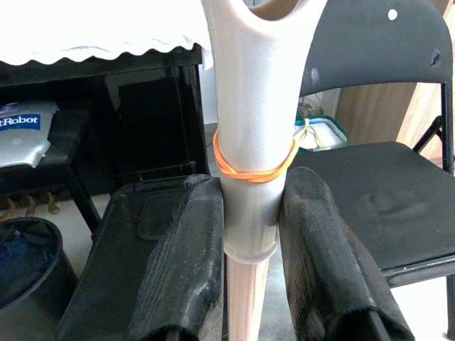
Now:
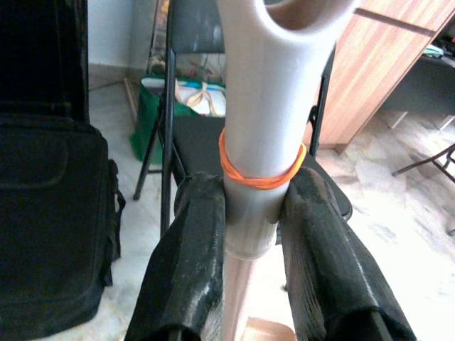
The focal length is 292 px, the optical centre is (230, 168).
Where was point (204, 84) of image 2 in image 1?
[306, 119]
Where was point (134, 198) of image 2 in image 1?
hidden
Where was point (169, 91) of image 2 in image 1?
hidden
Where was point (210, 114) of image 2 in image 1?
[318, 147]
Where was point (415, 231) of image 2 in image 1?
out of view
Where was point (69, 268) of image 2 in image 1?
hidden
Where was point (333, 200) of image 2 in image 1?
on the gripper
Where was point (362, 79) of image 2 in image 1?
out of view
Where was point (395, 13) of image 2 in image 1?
out of view
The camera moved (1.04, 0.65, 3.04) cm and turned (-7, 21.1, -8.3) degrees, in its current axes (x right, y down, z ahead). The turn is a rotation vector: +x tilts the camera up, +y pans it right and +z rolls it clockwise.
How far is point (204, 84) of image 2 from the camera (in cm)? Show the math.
In image 1: (306, 119)
Lens distortion: small
With the camera's turn undone = (306, 119) rotated by (7, -21.1, 8.3) degrees = (206, 87)
Parallax in y = 87 − 84 = 3 px, too small to triangulate
Estimated depth ≈ 112.4 cm
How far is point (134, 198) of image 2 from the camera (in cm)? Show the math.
In image 1: hidden, so can't triangulate
Estimated depth ≈ 94.9 cm
